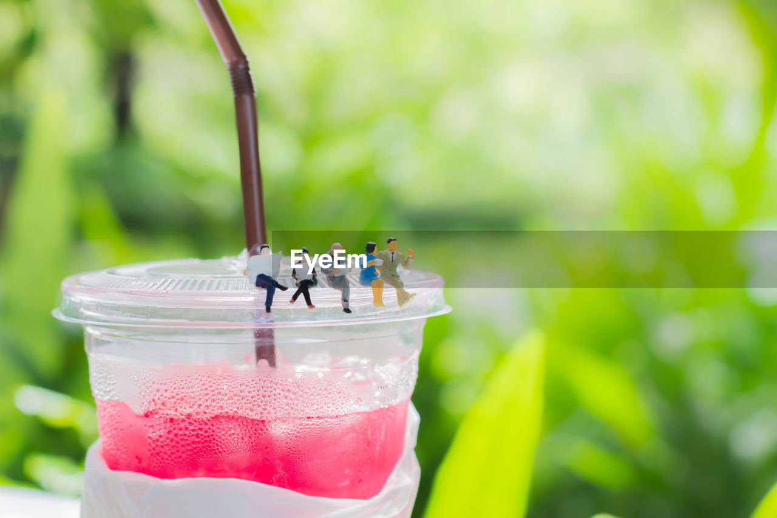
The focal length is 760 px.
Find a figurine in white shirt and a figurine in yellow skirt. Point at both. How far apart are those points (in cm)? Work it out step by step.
Figurine in white shirt: pixel (266, 272), depth ≈ 19.1 cm
Figurine in yellow skirt: pixel (372, 274), depth ≈ 19.7 cm
Gap across the image ≈ 2.7 cm
Depth gap = 19.7 - 19.1 = 0.6 cm
Distance = sqrt(gap across the image^2 + depth gap^2) = sqrt(2.7^2 + 0.6^2) = 2.8 cm
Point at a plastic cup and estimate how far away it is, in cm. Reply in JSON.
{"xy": [238, 396], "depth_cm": 19.1}
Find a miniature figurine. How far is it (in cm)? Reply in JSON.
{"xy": [391, 271], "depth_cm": 19.9}
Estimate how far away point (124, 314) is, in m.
0.192
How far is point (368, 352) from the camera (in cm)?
20.5
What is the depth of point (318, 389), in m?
0.194
